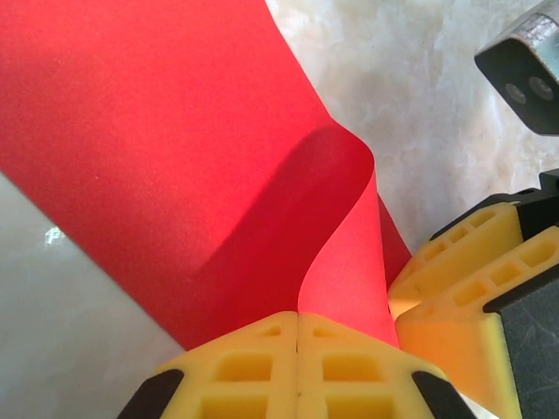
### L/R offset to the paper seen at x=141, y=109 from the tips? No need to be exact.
left by 4 cm

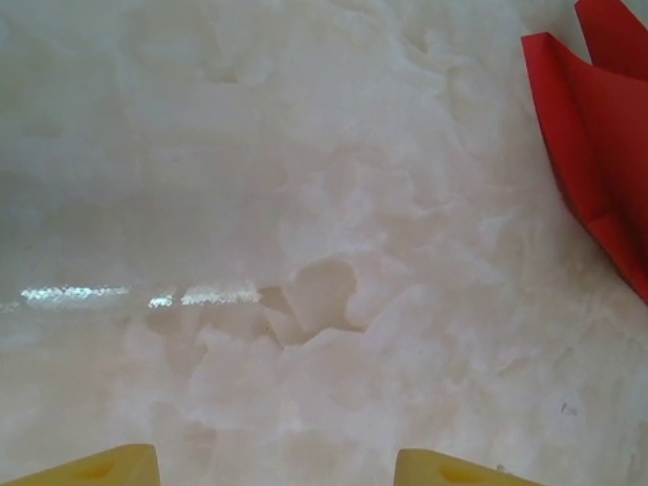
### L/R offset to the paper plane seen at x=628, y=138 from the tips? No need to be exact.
right by 15 cm

